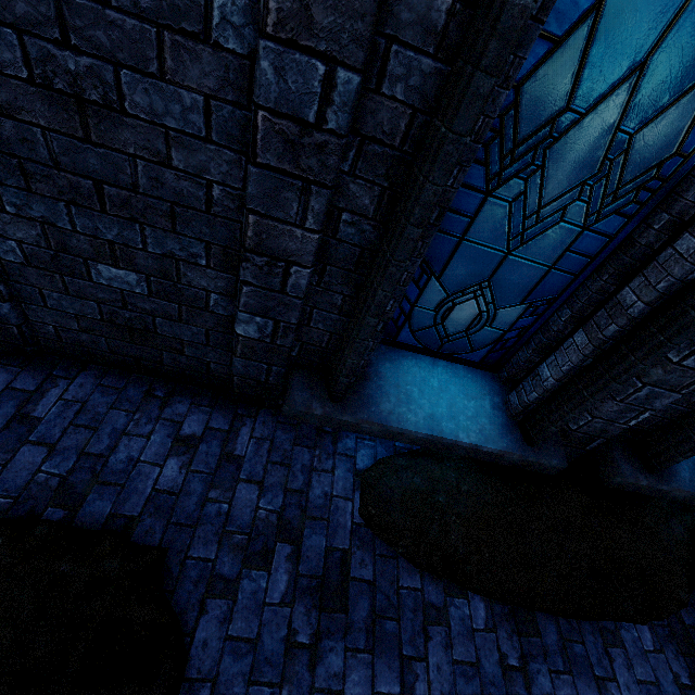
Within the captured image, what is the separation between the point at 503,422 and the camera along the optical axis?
3035 millimetres

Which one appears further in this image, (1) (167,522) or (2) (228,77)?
(1) (167,522)

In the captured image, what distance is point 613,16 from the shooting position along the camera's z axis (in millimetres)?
1574

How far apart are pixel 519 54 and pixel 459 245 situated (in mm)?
1166

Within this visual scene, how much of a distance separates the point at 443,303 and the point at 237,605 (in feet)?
8.33

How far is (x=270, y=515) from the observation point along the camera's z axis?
261cm

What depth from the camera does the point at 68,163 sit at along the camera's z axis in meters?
1.80

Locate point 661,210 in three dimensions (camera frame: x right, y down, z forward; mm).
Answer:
(1924, -841, 2127)

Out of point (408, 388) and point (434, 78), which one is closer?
point (434, 78)

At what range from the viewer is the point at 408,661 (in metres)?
2.26

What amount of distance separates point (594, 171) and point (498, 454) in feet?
6.94

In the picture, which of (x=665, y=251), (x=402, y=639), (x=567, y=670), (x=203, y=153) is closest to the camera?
(x=203, y=153)

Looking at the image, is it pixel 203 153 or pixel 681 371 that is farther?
pixel 681 371

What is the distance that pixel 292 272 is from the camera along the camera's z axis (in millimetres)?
2109

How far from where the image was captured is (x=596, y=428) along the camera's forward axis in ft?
10.1

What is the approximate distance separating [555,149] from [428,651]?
3237 mm

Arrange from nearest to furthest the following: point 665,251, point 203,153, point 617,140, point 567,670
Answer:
1. point 203,153
2. point 617,140
3. point 665,251
4. point 567,670

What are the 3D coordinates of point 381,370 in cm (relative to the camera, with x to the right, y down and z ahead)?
(29, 20, 299)

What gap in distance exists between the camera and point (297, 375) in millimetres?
2740

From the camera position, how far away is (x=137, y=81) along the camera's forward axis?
1.53 meters

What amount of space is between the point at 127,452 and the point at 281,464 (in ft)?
3.79

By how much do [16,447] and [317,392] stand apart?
2125 millimetres

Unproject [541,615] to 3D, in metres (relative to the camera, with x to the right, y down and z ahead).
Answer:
(1.50, 2.07, 2.68)
